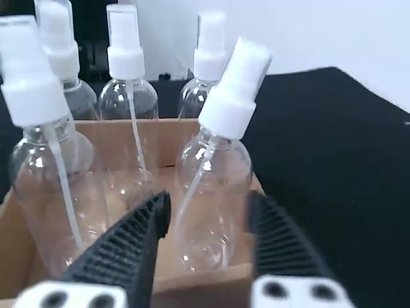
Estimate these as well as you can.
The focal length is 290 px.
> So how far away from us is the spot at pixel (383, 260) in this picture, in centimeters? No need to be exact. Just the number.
25
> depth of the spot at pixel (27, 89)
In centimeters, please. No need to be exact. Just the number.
11
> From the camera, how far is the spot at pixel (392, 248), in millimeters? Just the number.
263
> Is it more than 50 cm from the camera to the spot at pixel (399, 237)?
no
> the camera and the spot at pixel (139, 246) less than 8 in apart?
yes
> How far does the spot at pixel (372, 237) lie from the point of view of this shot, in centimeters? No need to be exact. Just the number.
27
